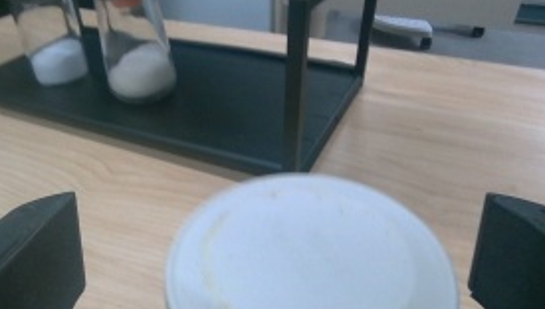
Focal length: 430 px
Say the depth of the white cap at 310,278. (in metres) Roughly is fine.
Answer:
Around 0.09m
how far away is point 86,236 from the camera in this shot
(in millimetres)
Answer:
Around 317mm
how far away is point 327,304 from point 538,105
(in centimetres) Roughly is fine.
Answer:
Around 48cm
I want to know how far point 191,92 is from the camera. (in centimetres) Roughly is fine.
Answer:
Around 48cm
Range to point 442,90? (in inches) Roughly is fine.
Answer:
Around 20in
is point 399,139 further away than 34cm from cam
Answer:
Yes
